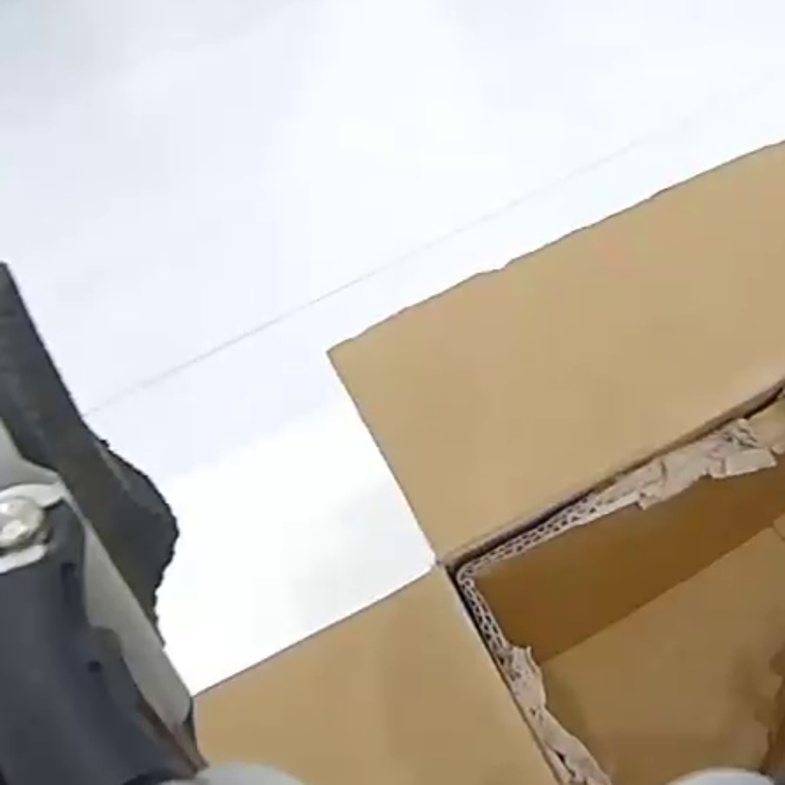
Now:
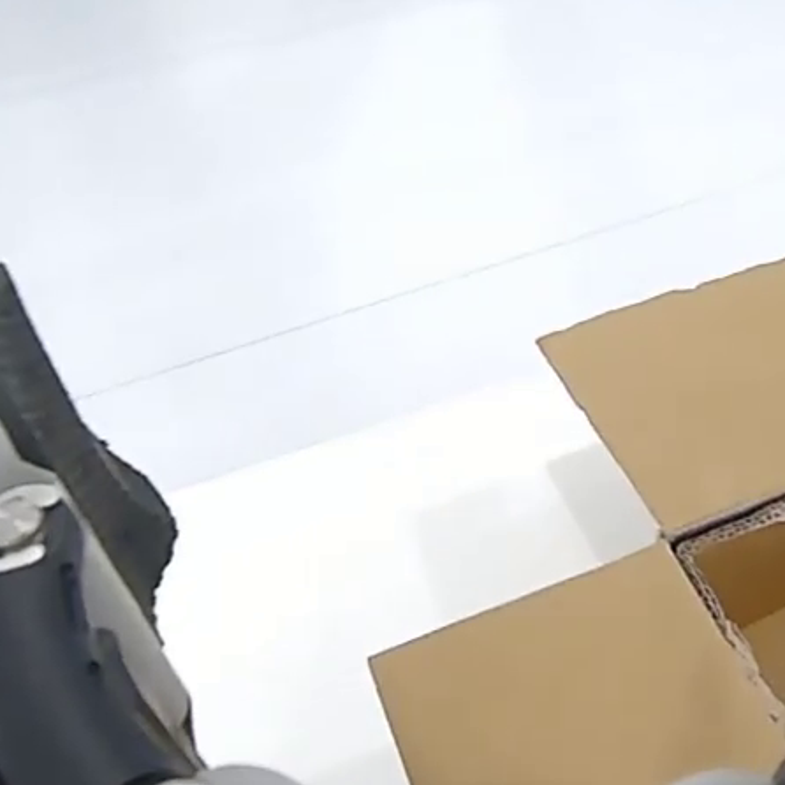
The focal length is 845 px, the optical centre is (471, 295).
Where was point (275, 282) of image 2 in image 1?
[233, 285]
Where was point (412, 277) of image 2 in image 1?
[370, 259]
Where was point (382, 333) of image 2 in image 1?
[345, 321]
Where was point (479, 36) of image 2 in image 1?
out of view
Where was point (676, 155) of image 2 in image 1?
[629, 92]
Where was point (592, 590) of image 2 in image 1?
[362, 632]
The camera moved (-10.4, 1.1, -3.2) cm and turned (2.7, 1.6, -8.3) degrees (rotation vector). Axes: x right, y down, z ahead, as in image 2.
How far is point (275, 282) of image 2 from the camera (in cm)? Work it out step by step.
Same point in image 1: (233, 285)
Lens distortion: small
With the camera's turn undone = (233, 285) rotated by (-2.7, -1.6, 8.3) degrees = (209, 289)
Parallax in x = 209 - 275 = -66 px
Pixels from centre = 209 - 471 = -262 px
Depth = (focal length · move right - pixels from centre · move ahead) / parallax = (845 · (-10.4) - (-262) · (-3.2)) / (-66) = (-8788 - 838.4) / (-66) = -9626.4 / (-66) = 145.9 cm
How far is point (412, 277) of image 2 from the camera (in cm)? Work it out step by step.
Same point in image 1: (370, 259)
Lens distortion: small
With the camera's turn undone = (370, 259) rotated by (-2.7, -1.6, 8.3) degrees = (350, 283)
Parallax in x = 350 - 412 = -62 px
Pixels from centre = 350 - 471 = -121 px
Depth = (focal length · move right - pixels from centre · move ahead) / parallax = (845 · (-10.4) - (-121) · (-3.2)) / (-62) = (-8788 - 387.2) / (-62) = -9175.2 / (-62) = 148.0 cm
